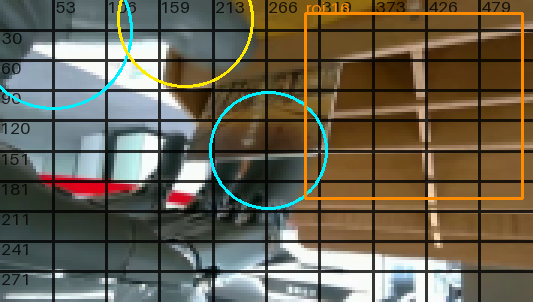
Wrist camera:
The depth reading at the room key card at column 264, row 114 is 0.120 metres.
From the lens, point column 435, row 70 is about 0.129 metres away.
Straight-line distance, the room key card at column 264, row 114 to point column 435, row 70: 0.064 metres.
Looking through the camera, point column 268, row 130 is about 0.114 metres away.
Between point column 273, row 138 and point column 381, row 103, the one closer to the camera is point column 273, row 138.
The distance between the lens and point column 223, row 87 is 0.143 metres.
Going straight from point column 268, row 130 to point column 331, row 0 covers 0.050 metres.
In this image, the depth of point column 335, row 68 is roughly 0.121 metres.
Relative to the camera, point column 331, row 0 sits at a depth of 0.120 metres.
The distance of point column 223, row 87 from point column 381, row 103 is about 0.061 metres.
